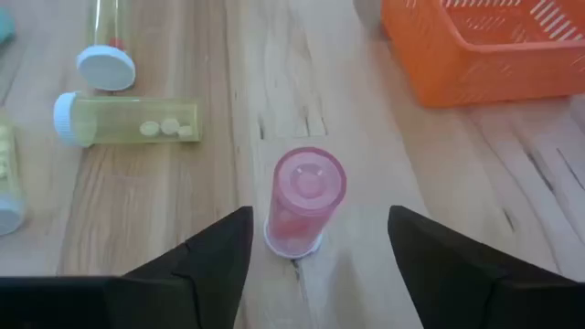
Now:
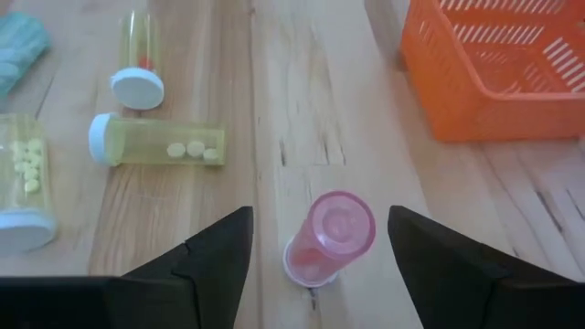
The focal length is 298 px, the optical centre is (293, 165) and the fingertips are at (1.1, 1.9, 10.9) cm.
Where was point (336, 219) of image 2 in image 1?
[305, 175]
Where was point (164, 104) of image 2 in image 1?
[136, 85]
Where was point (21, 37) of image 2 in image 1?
out of view
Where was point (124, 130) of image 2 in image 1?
[94, 110]
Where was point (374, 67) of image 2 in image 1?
[356, 40]
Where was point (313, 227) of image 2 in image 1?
[281, 187]
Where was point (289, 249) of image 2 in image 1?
[269, 221]
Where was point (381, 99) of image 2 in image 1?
[364, 70]
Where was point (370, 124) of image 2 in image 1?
[353, 95]
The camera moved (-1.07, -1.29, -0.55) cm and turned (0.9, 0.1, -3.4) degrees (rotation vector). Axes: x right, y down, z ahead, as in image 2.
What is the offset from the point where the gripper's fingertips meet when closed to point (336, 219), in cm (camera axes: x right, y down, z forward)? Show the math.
In image 1: (305, 175)
Lens distortion: small
Without the rotation = (305, 175) rotated by (-0.9, -0.1, 3.4) degrees = (304, 180)
Shift in y = 180 - 219 = -39 px
Pixels from centre = 180 - 165 = 15 px
Depth = (focal length × move down - pixels from centre × move ahead) / shift = (298 × (-1.29) - 15 × (-0.55)) / (-39) = (-384.42 - (-8.25)) / (-39) = -376.17 / (-39) = 9.6 cm
Right of the camera = (x - centre x) × depth / focal length = (336 - 293) × 9.6 / 298 = 1.4 cm
Down from the camera = (y - centre y) × depth / focal length = (219 - 165) × 9.6 / 298 = 1.7 cm
Offset = (right, down, depth) - fingertips = (1.4, 1.7, 9.6) - (1.1, 1.9, 10.9) = (0.3, -0.2, -1.3) cm
Between the fingers? yes
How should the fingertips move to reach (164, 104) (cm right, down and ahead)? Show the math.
In image 1: (136, 85)
Lens distortion: small
Without the rotation = (136, 85) rotated by (-0.9, -0.1, 3.4) degrees = (141, 81)
Shift in x = 141 - 164 = -23 px
Pixels from centre = 141 - 293 = -152 px
Depth = (focal length × move right - pixels from centre × move ahead) / shift = (298 × (-1.07) - (-152) × (-0.55)) / (-23) = (-318.86 - 83.6) / (-23) = -402.46 / (-23) = 17.5 cm
Right of the camera = (x - centre x) × depth / focal length = (164 - 293) × 17.5 / 298 = -7.6 cm
Down from the camera = (y - centre y) × depth / focal length = (104 - 165) × 17.5 / 298 = -3.6 cm
Offset = (right, down, depth) - fingertips = (-7.6, -3.6, 17.5) - (1.1, 1.9, 10.9) = (-8.7, -5.5, 6.6) cm
Between the fingers? no
